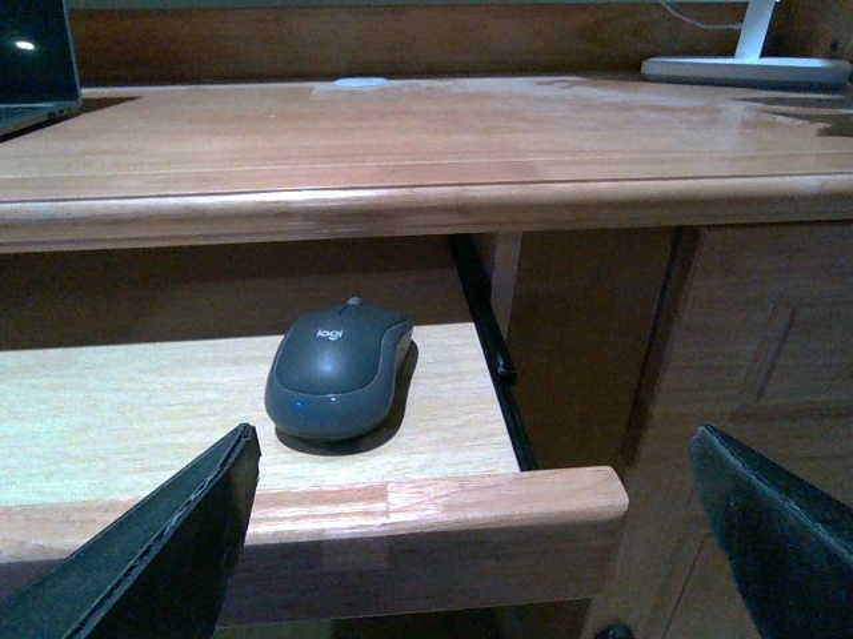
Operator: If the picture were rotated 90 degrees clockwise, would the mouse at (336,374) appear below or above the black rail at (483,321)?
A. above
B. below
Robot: A. above
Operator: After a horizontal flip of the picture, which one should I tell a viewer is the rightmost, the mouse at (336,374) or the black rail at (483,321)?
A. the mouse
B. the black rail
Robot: A. the mouse
